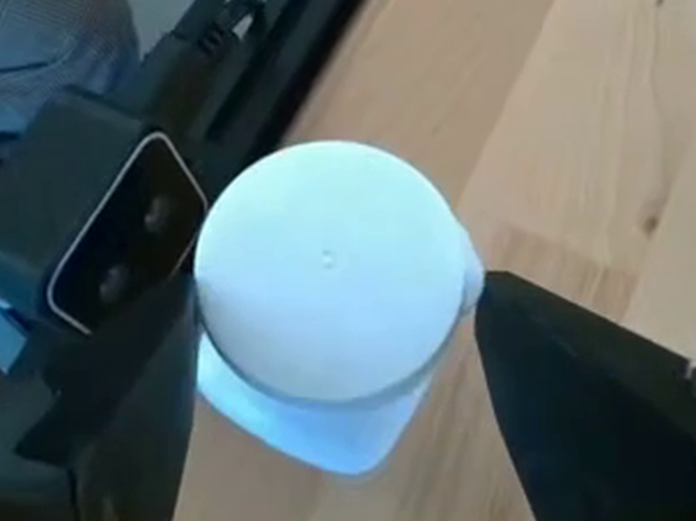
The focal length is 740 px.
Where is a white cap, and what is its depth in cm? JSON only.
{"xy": [338, 274], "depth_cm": 10.3}
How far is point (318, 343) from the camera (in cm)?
10.0
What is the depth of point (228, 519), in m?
0.164
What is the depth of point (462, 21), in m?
0.214
